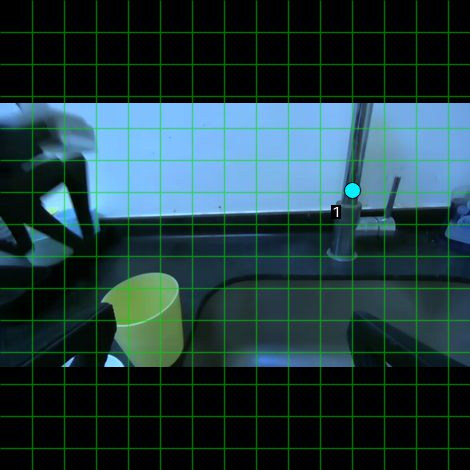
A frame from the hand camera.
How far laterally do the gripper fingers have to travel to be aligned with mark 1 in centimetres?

17.0 right

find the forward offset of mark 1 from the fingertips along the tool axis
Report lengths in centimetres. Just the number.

27.3

